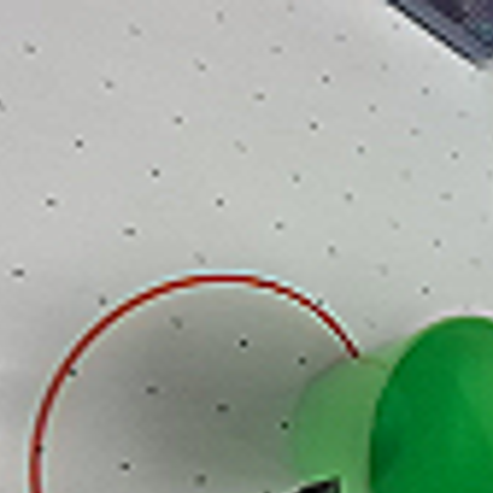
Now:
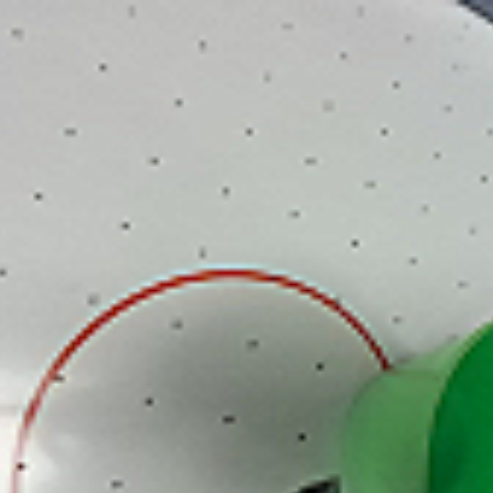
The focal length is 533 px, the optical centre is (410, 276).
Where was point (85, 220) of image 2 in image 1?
[94, 226]
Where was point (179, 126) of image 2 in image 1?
[178, 141]
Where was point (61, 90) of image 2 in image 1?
[71, 105]
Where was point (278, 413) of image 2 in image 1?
[266, 403]
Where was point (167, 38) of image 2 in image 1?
[168, 58]
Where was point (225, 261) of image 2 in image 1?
[221, 266]
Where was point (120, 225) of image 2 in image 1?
[126, 231]
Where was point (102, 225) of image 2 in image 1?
[109, 231]
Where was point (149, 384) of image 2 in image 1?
[152, 377]
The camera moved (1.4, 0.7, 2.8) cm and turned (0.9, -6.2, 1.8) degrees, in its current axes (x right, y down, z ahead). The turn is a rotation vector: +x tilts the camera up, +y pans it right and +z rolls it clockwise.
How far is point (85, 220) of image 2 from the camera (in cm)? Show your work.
Match in image 1: (94, 226)
Lens distortion: small
With the camera's turn undone = (94, 226) rotated by (-0.9, 6.2, -1.8) degrees = (167, 245)
Shift in x = 167 - 85 = 82 px
Pixels from centre = 167 - 410 = -243 px
Depth = (focal length * move right - pixels from centre * move ahead) / shift = (533 * 1.4 - (-243) * 2.8) / 82 = (746.2 - (-680.4)) / 82 = 1426.6 / 82 = 17.4 cm
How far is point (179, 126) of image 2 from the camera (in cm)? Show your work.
Match in image 1: (178, 141)
Lens distortion: small
With the camera's turn undone = (178, 141) rotated by (-0.9, 6.2, -1.8) degrees = (241, 161)
Shift in x = 241 - 179 = 62 px
Pixels from centre = 241 - 410 = -169 px
Depth = (focal length * move right - pixels from centre * move ahead) / shift = (533 * 1.4 - (-169) * 2.8) / 62 = (746.2 - (-473.2)) / 62 = 1219.4 / 62 = 19.7 cm
